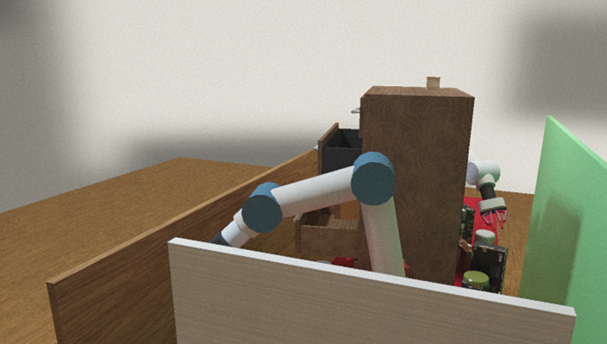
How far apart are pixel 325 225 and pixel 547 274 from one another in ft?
2.783

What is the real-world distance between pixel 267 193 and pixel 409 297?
47.9cm

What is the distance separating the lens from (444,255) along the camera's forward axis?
1.184 meters

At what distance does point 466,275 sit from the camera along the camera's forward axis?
45.96 inches

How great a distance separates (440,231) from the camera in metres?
1.170

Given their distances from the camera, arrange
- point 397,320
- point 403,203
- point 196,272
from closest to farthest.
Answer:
point 397,320
point 196,272
point 403,203

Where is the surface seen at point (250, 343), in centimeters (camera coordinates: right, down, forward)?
(-8.4, 27.2, 68.3)

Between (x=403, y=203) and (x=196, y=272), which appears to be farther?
(x=403, y=203)

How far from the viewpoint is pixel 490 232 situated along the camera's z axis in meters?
1.450

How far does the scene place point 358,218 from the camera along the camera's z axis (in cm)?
122.3

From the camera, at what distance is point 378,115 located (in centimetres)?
112.8

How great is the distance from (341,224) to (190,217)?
1.772 ft

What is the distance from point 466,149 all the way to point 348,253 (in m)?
0.443

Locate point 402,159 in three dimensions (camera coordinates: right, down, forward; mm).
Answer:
(264, -32, 1143)

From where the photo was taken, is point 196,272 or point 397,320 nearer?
point 397,320

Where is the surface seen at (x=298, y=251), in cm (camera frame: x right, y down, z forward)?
(-1.3, 23.7, 128.5)

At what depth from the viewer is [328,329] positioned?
62.1cm

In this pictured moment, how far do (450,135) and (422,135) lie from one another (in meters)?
0.070

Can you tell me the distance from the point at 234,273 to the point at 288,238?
1.208 metres

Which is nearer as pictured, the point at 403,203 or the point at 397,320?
the point at 397,320

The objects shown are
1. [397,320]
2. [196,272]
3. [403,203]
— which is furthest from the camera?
[403,203]

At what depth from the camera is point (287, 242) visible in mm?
1859

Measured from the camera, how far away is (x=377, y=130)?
1.138m
